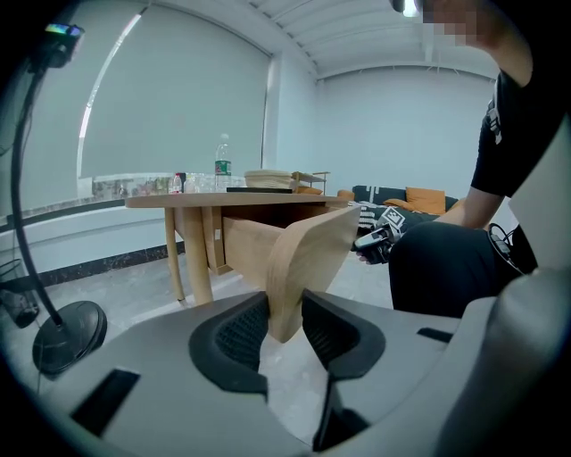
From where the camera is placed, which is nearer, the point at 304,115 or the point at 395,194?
the point at 395,194

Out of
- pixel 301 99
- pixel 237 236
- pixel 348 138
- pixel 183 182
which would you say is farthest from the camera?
pixel 348 138

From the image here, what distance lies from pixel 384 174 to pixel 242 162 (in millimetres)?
2064

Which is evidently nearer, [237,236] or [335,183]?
[237,236]

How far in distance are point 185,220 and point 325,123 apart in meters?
2.85

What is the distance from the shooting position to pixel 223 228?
0.663ft

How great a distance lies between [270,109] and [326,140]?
1.19 m

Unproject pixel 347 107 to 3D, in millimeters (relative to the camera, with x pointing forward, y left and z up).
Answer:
(1829, -1131, 2089)

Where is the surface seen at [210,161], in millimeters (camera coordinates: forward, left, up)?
(1169, 725, 629)

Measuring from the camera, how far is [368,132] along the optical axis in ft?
5.73

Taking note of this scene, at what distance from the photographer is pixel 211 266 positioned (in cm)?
21.3

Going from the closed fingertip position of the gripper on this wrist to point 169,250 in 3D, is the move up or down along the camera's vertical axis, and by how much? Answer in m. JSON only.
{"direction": "down", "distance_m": 0.045}

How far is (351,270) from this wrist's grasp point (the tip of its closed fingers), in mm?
897

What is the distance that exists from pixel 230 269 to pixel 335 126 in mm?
2784

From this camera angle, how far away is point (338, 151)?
6.887 feet

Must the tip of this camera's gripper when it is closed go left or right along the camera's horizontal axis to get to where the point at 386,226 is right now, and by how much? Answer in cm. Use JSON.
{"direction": "right", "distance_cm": 29.0}

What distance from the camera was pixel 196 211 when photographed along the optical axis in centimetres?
19.9

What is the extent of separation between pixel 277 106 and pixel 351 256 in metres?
1.92

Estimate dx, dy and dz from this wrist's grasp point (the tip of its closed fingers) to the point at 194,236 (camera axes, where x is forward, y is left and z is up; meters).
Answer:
(0.093, 0.156, 0.033)

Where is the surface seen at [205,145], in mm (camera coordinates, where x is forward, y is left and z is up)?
(1091, 753, 771)

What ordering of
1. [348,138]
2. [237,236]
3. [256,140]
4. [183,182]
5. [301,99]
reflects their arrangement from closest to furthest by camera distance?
[237,236] → [183,182] → [256,140] → [301,99] → [348,138]

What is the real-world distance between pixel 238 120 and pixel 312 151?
4.472 feet

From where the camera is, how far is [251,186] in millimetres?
591

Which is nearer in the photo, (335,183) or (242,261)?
(242,261)

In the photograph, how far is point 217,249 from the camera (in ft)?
0.66

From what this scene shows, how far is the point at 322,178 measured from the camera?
212.1 cm

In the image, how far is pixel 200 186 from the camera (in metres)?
1.16
